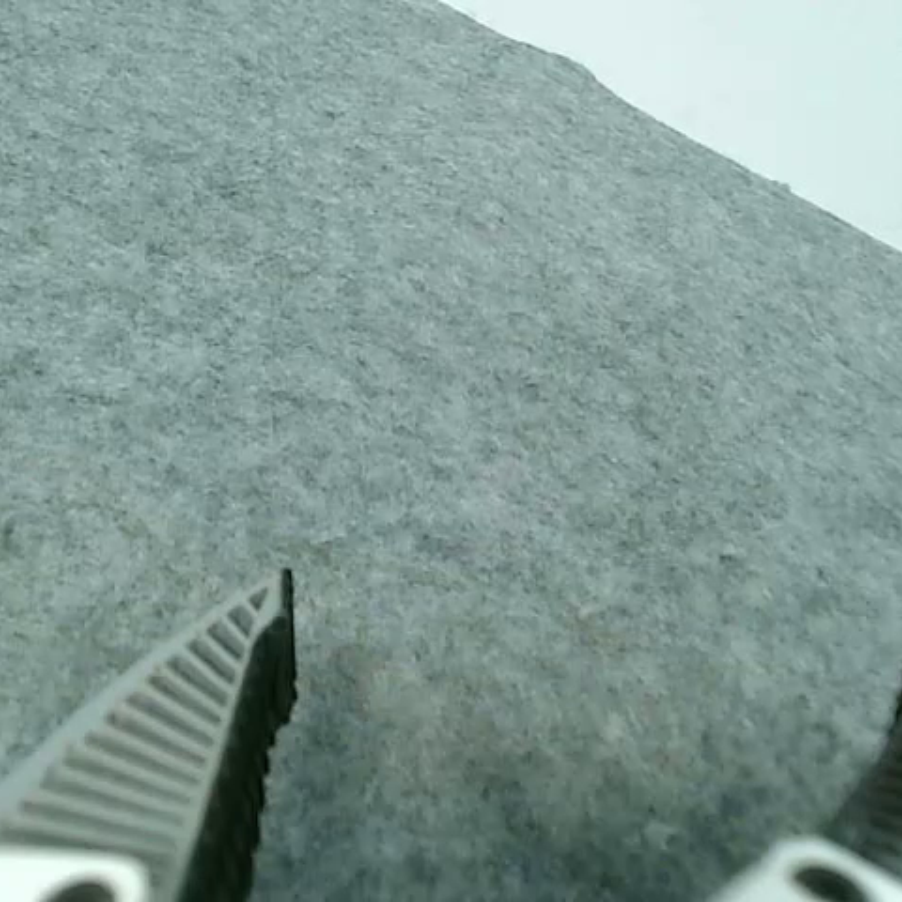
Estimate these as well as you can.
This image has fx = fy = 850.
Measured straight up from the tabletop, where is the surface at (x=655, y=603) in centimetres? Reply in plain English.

Measured up from the tabletop, the surface at (x=655, y=603) is at 0 cm.

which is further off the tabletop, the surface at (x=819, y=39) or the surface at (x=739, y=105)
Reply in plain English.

The one that's higher is the surface at (x=819, y=39).

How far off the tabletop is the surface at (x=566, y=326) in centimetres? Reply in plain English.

Relative to the tabletop, the height of the surface at (x=566, y=326) is 0 cm.

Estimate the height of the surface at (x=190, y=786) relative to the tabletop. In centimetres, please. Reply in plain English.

The surface at (x=190, y=786) is 7 cm above the tabletop.

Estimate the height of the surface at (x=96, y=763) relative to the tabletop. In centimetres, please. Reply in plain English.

Relative to the tabletop, the height of the surface at (x=96, y=763) is 7 cm.

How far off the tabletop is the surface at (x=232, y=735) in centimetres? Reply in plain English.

The surface at (x=232, y=735) is 6 cm above the tabletop.

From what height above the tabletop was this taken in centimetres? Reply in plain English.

The lens's height over the tabletop is 16 cm.

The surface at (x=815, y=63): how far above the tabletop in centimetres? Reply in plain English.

Measured up from the tabletop, the surface at (x=815, y=63) is at 5 cm.

